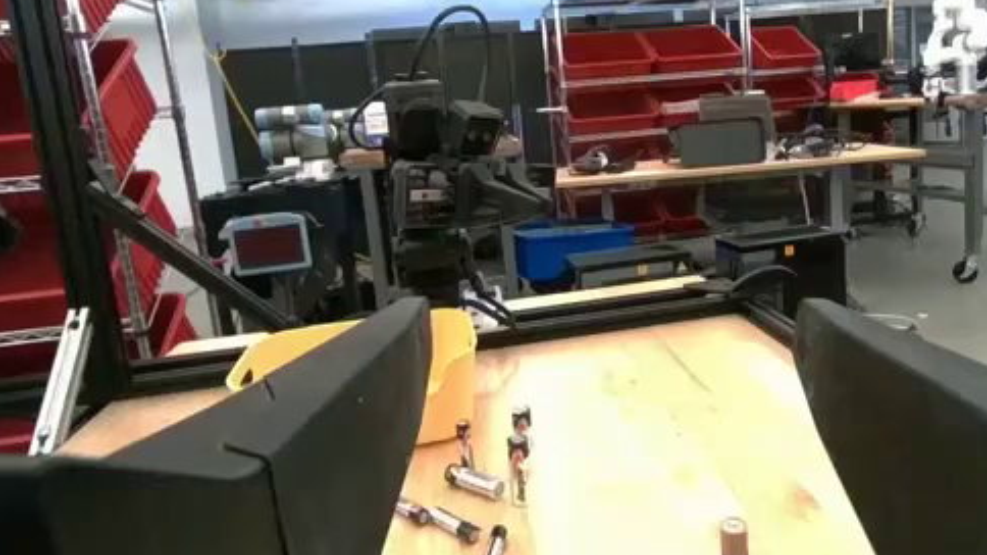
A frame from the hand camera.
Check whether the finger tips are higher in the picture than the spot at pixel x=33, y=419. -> yes
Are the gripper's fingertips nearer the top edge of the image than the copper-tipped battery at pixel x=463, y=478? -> yes
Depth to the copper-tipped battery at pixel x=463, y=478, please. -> ~48.8 cm
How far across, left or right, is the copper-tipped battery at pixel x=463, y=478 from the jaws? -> 8.0 cm to the left
